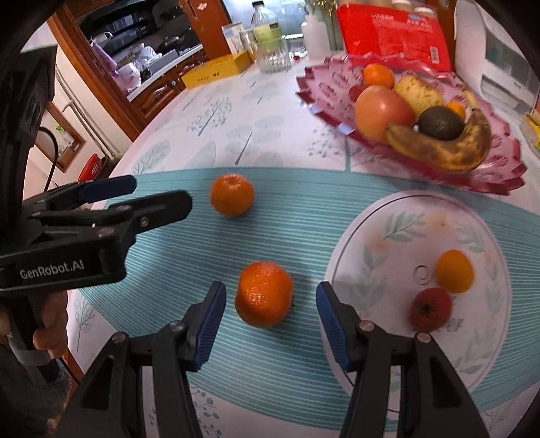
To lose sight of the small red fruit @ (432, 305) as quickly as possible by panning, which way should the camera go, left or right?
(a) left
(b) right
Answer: a
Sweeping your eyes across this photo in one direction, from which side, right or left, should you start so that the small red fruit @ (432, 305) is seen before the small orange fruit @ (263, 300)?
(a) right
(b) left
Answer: a
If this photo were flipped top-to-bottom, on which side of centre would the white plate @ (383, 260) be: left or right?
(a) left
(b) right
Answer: b
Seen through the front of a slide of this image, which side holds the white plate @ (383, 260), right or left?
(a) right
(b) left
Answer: a
